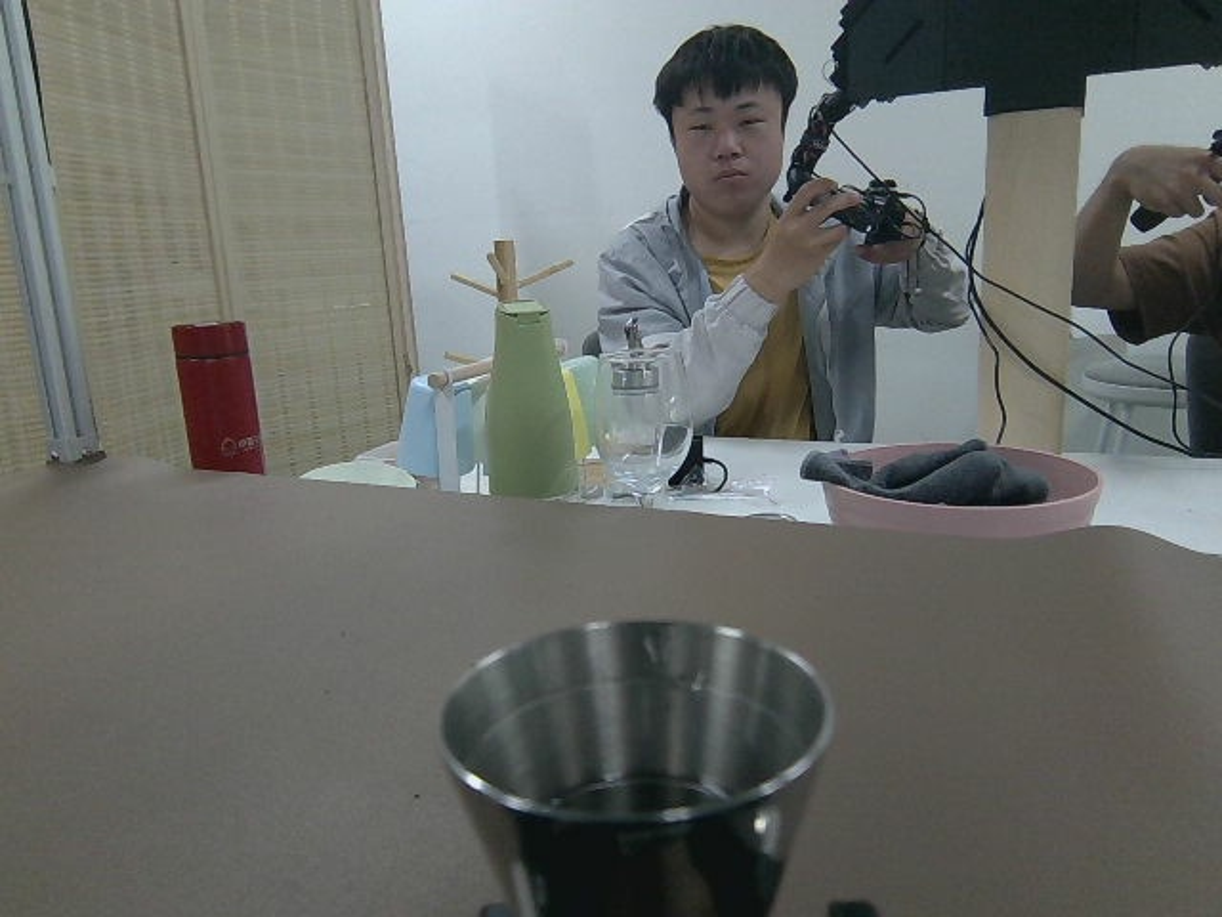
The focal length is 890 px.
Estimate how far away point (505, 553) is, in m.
0.52
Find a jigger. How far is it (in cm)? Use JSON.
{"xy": [634, 759], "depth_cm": 12.9}
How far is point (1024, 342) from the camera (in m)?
1.01
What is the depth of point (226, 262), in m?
1.60
